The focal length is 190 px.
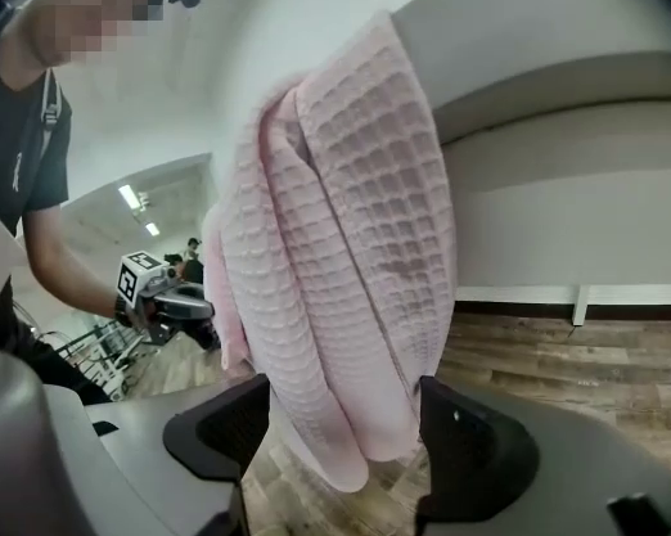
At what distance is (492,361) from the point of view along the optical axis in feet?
2.10

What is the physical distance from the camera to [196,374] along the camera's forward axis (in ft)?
5.09

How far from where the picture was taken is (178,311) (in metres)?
0.26

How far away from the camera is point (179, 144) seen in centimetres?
172.1

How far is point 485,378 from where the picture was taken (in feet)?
1.97

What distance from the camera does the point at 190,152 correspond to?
5.934 ft

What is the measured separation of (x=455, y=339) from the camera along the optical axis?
0.81 m

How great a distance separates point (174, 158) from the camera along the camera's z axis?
1691 mm

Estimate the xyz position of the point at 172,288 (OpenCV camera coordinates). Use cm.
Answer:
(-29.2, 3.1, 28.9)

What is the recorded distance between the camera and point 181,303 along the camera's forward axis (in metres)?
0.26
